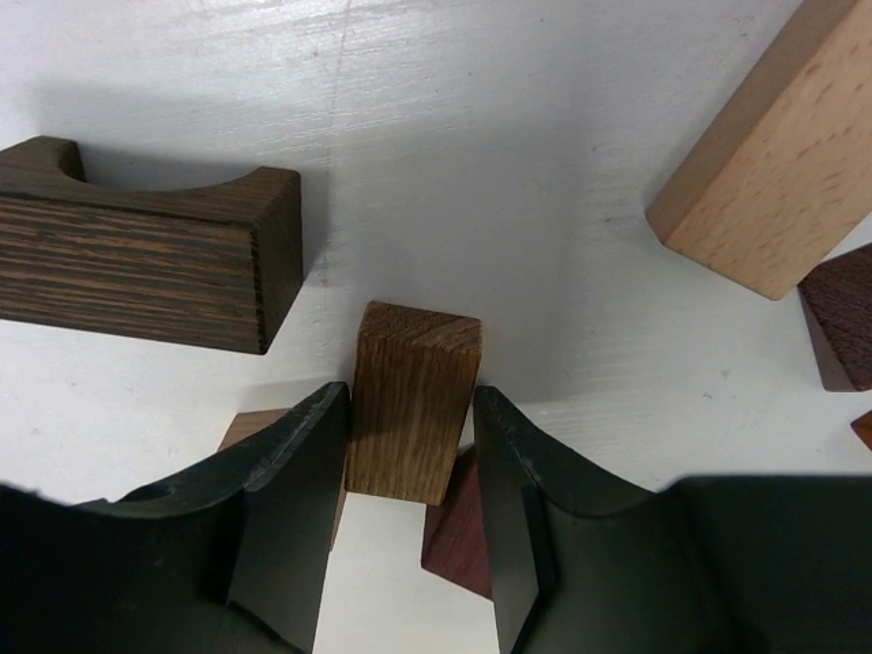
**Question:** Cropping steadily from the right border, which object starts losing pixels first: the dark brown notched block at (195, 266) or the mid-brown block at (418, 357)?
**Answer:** The mid-brown block

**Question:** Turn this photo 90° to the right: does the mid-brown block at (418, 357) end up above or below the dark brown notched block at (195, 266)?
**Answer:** Below

